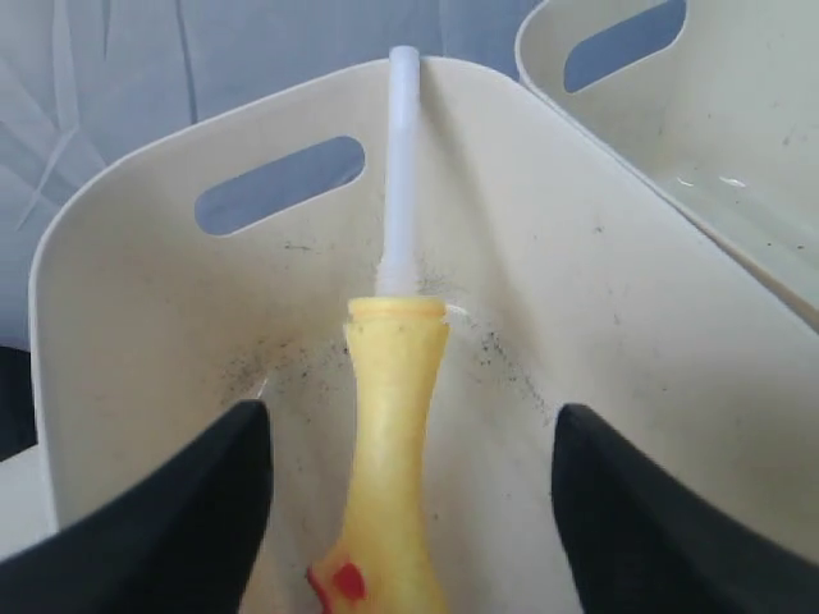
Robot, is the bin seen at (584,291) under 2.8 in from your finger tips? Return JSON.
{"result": false}
